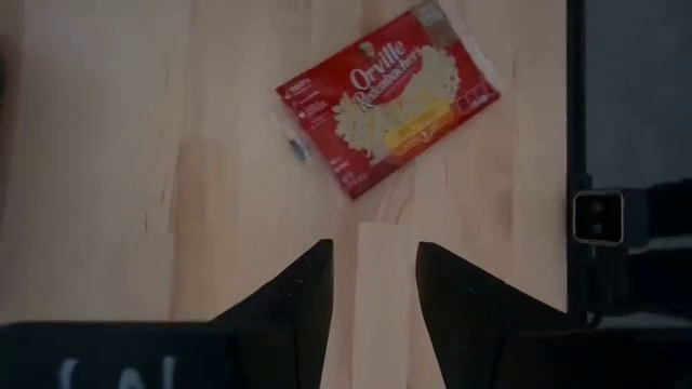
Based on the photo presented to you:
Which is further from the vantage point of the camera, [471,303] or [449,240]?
[449,240]

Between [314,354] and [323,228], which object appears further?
[323,228]

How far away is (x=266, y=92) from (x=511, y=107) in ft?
0.715

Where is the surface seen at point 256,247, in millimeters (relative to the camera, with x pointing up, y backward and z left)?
(-38, -268, 70)

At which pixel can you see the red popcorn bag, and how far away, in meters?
[386,95], 0.290 meters

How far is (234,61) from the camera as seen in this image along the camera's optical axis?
274 mm

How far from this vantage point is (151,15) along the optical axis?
0.871ft

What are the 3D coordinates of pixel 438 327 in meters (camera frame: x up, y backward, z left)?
(-0.033, -0.088, -0.023)

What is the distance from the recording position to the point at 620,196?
0.270 meters

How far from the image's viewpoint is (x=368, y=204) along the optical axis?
28.6 centimetres

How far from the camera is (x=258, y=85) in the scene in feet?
0.905

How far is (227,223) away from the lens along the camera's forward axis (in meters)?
0.265

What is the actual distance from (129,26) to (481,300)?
31.1 cm

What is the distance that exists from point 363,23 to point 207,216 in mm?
205

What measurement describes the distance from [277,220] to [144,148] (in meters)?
0.111

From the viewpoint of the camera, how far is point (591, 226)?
0.283 m

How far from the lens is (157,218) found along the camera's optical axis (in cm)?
25.6

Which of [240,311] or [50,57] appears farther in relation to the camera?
[50,57]
